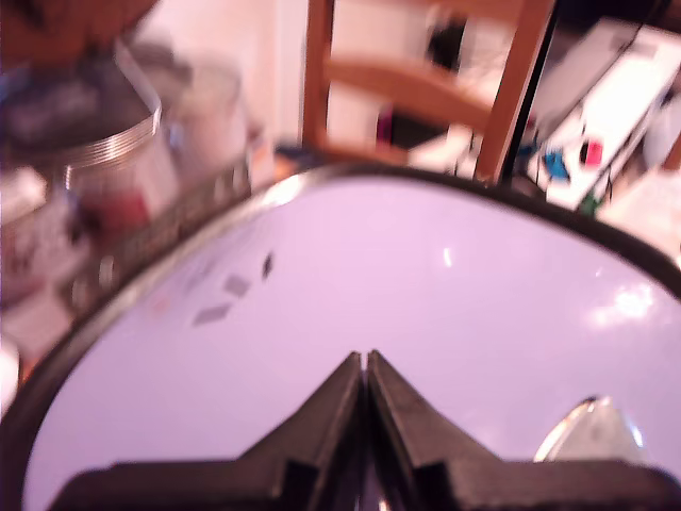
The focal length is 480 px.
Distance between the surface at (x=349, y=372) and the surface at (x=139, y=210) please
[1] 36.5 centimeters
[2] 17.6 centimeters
[1]

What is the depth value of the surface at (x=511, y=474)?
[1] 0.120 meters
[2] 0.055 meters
[2]

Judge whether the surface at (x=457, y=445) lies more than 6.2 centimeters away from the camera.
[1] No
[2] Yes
[2]

